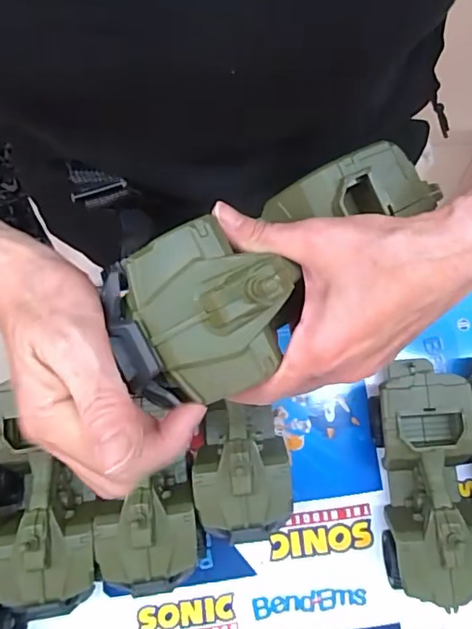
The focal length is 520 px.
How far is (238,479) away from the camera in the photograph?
0.415 metres

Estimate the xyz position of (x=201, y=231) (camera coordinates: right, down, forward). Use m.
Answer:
(-0.015, -0.038, 0.234)

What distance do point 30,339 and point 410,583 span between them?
0.355 m

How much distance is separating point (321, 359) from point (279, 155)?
10.8 cm

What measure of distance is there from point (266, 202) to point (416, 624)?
15.72 inches

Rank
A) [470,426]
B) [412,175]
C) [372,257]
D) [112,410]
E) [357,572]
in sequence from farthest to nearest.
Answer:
[357,572] → [470,426] → [412,175] → [372,257] → [112,410]

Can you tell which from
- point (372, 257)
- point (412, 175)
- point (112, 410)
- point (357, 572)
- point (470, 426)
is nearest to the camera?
point (112, 410)

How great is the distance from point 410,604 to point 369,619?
38 mm

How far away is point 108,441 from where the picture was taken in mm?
199

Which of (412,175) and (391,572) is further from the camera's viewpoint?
(391,572)

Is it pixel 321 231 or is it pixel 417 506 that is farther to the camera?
pixel 417 506

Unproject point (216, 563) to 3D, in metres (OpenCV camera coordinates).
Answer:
(-0.015, 0.218, 0.479)

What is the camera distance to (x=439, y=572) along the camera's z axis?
40.6 cm

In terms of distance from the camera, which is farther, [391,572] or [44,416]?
[391,572]

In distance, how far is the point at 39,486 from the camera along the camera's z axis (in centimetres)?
43.2

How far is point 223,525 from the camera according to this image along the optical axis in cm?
42.4

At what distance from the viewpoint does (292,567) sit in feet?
1.565

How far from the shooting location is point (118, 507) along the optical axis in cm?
42.7

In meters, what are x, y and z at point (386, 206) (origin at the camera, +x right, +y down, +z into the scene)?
(0.082, -0.059, 0.271)

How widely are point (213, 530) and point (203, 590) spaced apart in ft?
0.284

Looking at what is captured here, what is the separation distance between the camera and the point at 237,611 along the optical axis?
47.2 cm

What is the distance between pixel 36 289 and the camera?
229 millimetres

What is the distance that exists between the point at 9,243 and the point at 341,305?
0.512ft
